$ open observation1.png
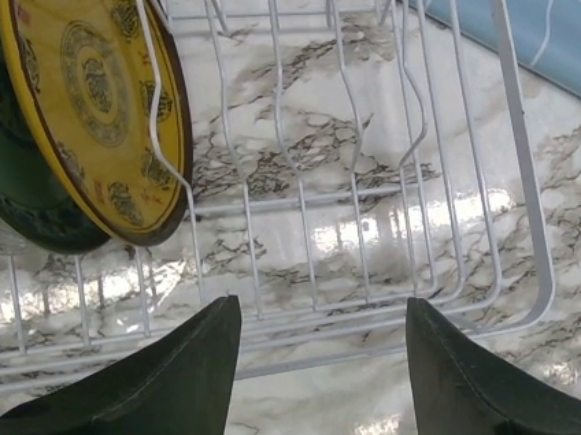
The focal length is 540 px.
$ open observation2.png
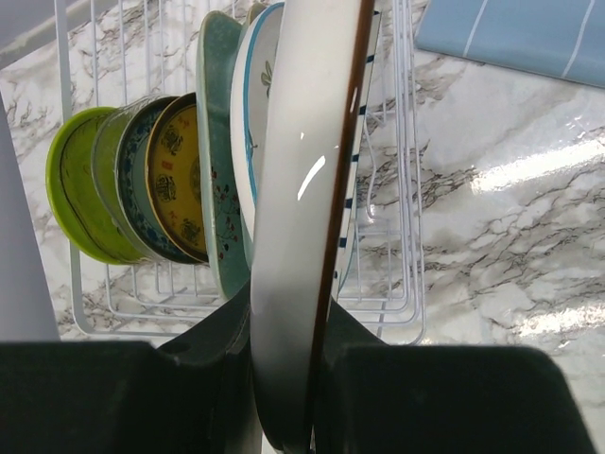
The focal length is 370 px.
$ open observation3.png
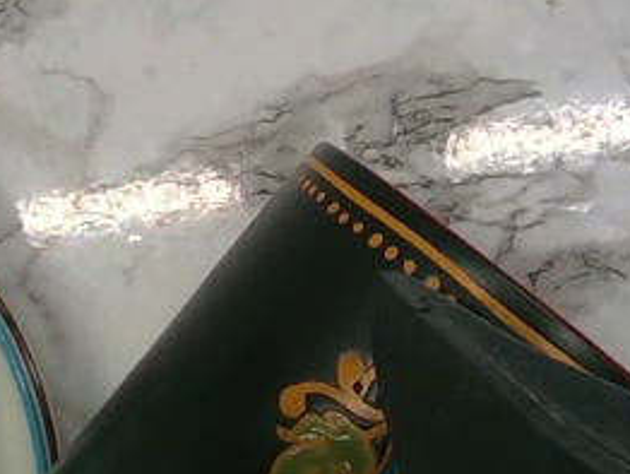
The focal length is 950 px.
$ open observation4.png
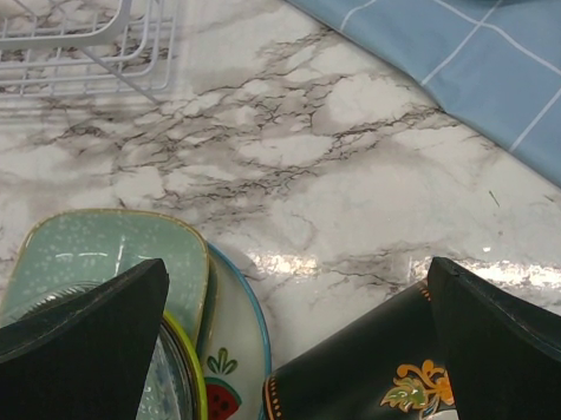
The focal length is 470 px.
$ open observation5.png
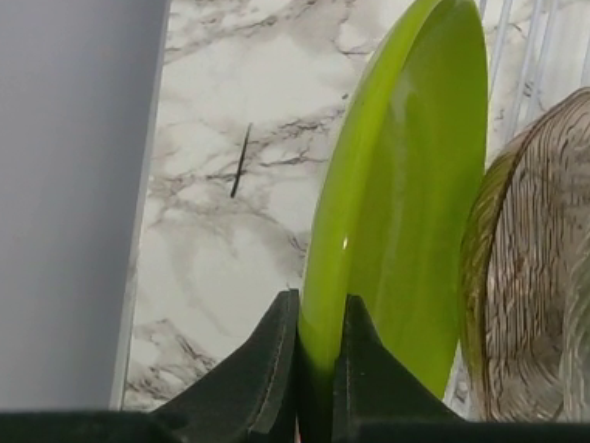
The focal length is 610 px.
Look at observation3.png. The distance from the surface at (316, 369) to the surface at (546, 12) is 14.4 centimetres.
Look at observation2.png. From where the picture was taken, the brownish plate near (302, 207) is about 7.3 centimetres away.
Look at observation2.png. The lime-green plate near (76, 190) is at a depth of 30.2 centimetres.
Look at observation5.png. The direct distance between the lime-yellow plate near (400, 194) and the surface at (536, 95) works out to 17.5 centimetres.
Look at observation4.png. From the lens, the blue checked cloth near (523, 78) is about 33.2 centimetres away.
